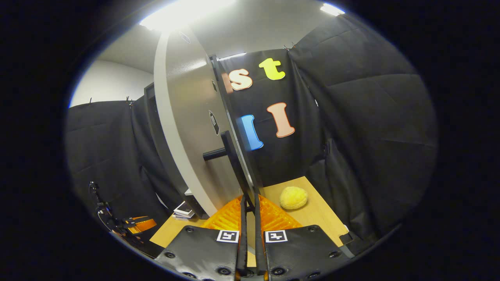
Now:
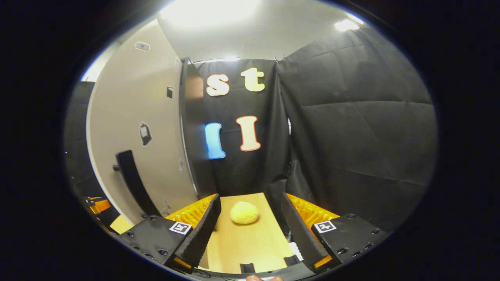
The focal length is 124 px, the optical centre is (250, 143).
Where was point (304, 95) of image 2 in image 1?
[325, 76]
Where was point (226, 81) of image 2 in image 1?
[247, 74]
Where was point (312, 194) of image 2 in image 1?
[352, 169]
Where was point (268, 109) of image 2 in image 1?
[293, 94]
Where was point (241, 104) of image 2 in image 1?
[267, 93]
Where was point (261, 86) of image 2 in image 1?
[281, 73]
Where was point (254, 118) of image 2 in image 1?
[283, 105]
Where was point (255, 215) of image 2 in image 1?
[305, 198]
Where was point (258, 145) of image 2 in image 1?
[292, 129]
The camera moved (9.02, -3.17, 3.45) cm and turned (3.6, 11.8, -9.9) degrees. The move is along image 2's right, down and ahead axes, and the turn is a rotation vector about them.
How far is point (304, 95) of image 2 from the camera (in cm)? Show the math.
Same point in image 1: (325, 76)
Lens distortion: too large to triangulate
Depth by eye ≈ 71.7 cm
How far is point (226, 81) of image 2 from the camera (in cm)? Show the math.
Same point in image 1: (247, 74)
Lens distortion: too large to triangulate
Depth by eye ≈ 86.7 cm
